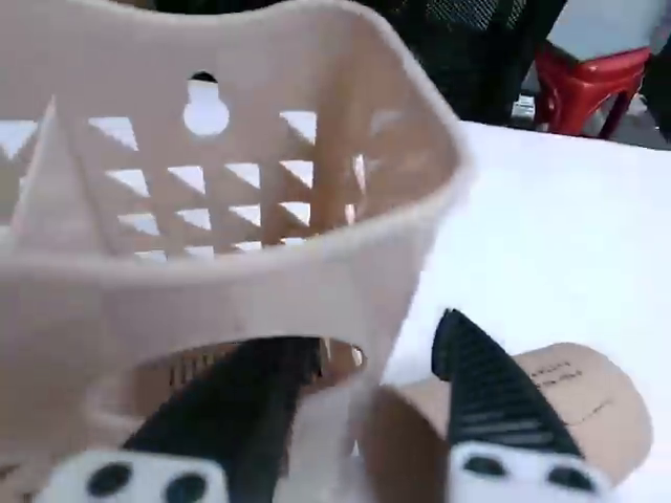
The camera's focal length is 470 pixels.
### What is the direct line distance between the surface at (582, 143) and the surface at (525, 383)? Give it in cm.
Roughly 29.5 centimetres.

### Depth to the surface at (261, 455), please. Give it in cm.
It's about 9.2 centimetres away.

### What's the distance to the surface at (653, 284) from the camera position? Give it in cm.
I'd say 26.5 centimetres.

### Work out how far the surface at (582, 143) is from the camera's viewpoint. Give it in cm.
Somewhere near 34.3 centimetres.

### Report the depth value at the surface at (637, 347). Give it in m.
0.238 metres, roughly.

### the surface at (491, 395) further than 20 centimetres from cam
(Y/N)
N.

